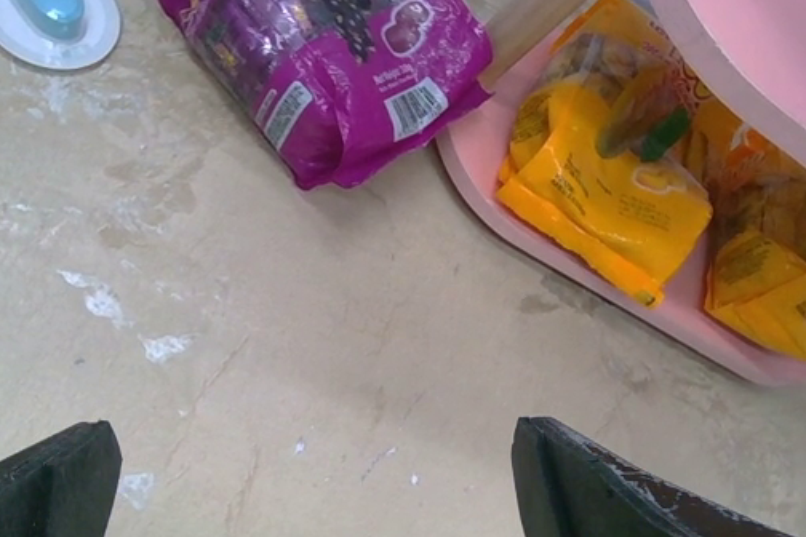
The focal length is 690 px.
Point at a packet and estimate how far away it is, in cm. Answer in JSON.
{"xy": [598, 186], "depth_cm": 41.4}
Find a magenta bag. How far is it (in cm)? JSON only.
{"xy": [325, 21], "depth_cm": 35.4}
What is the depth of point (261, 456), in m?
0.354
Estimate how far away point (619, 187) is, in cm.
42.3
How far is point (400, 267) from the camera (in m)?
0.421
